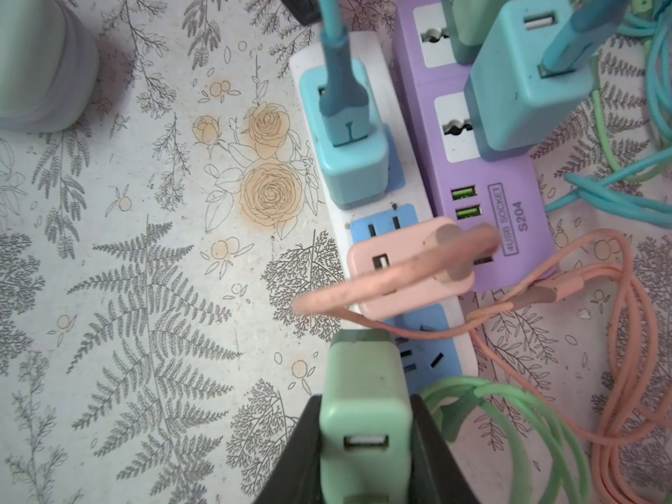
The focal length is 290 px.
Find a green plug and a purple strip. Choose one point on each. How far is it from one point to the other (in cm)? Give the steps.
Green plug: at (365, 444), depth ≈ 7.6 cm
Purple strip: at (532, 188), depth ≈ 14.3 cm
Offset across the image ≈ 11.3 cm
Depth offset = 14.3 − 7.6 = 6.7 cm
Straight-line distance = √(offset across the image² + depth offset²) = √(11.3² + 6.7²) = 13.1 cm
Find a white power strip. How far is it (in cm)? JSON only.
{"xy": [339, 217], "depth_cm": 14.5}
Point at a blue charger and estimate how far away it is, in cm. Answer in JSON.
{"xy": [350, 155], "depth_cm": 10.1}
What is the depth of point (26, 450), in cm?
16.3
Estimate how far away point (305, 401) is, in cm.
16.3
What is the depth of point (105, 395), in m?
0.166
